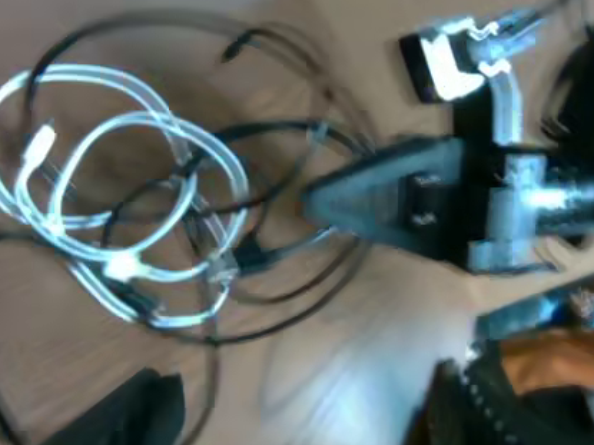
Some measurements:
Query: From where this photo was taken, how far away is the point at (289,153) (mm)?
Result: Approximately 624 millimetres
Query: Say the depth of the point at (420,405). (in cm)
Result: Approximately 56.5 centimetres
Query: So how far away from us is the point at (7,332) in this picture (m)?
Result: Approximately 0.232 metres
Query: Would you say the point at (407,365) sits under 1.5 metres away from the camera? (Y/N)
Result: Y
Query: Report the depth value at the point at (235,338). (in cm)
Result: Approximately 36.2 centimetres
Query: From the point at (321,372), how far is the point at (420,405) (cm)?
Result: Approximately 20.6 centimetres
